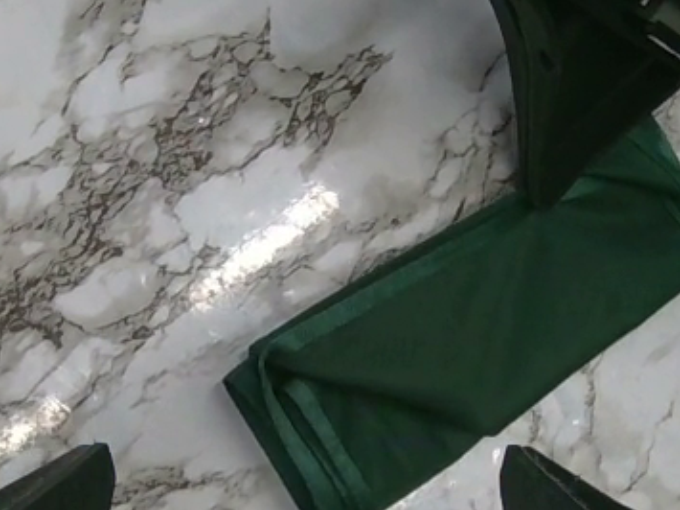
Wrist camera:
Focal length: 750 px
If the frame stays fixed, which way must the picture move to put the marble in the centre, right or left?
right

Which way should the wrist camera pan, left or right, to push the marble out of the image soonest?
right

